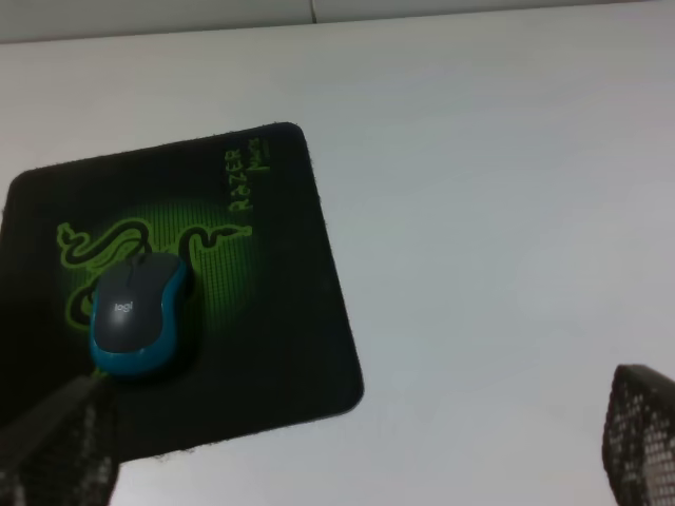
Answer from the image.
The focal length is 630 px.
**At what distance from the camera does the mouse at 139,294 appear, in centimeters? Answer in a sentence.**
It's roughly 40.2 cm from the lens.

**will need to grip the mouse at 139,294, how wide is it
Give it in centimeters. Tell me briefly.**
Roughly 5.3 cm.

